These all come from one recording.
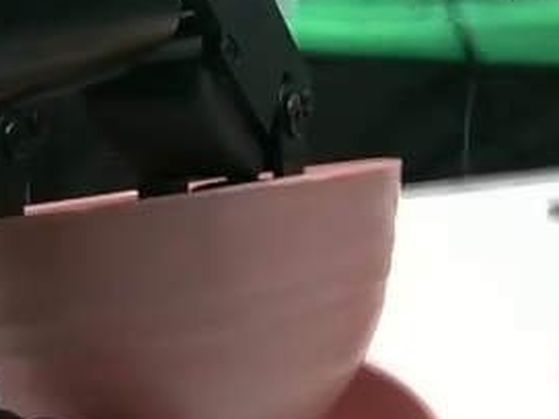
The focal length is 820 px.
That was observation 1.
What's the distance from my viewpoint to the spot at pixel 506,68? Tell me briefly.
About 95.9 centimeters.
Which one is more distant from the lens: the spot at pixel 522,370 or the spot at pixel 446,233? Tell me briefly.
Probably the spot at pixel 446,233.
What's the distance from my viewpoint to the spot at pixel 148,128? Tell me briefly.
Roughly 12.2 centimeters from the viewpoint.
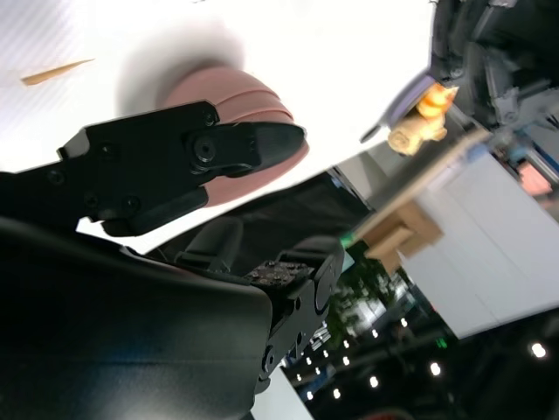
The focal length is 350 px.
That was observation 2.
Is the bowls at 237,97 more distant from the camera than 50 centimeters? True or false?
false
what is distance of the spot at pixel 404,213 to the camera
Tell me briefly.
Depth: 214.3 centimeters.
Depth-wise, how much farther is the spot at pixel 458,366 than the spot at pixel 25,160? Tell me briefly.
That's about 382.4 centimeters.
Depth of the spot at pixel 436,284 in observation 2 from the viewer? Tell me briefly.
Roughly 223.1 centimeters from the viewpoint.
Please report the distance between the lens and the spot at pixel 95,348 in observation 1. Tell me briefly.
Around 11.8 centimeters.
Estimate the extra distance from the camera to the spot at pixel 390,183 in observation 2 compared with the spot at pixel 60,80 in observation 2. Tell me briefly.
It's 182.4 centimeters farther away.
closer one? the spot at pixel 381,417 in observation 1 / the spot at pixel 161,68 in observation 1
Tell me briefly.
The spot at pixel 161,68 in observation 1, it seems.
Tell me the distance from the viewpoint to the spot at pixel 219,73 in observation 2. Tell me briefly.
It's about 28.1 centimeters away.
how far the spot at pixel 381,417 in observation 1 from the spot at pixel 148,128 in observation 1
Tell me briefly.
approx 12.4 centimeters
